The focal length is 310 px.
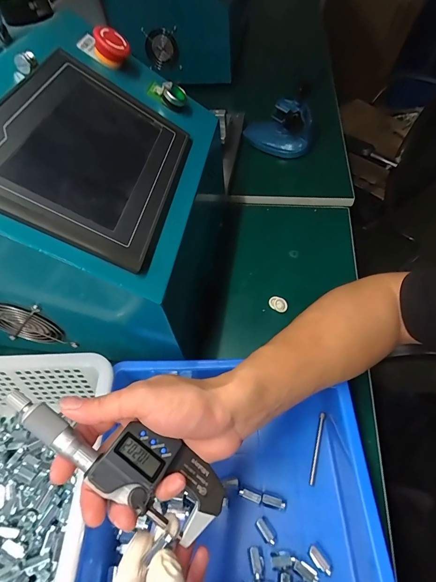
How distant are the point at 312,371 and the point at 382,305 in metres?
0.10

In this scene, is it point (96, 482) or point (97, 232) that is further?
point (97, 232)

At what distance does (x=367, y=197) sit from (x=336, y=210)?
57.6 cm

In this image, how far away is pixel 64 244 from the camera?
0.756 feet

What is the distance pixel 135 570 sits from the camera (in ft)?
0.64

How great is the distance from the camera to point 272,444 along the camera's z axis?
1.100 ft

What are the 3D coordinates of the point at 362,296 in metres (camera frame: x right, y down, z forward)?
(0.140, 0.005, 0.302)

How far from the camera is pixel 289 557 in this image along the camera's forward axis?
10.71 inches

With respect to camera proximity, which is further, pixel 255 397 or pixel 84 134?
pixel 84 134

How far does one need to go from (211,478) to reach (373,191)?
1013 millimetres

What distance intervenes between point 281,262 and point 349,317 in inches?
7.96

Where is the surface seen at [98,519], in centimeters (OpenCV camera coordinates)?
(-7.5, 14.4, 19.6)

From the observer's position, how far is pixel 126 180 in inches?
10.98

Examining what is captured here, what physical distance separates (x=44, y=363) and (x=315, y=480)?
30.2 cm

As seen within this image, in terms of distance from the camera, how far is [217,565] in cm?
28.2

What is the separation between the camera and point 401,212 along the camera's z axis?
1.11 m

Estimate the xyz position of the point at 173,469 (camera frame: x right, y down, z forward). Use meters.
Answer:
(-0.033, 0.131, 0.228)

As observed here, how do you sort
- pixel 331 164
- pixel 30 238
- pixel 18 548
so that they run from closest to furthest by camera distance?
pixel 30 238 → pixel 18 548 → pixel 331 164

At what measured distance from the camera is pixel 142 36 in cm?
75.8

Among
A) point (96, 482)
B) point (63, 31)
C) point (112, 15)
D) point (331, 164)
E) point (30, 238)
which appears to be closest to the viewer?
point (96, 482)

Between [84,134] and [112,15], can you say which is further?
[112,15]

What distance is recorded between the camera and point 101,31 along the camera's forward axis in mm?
323

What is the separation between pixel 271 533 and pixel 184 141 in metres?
0.41
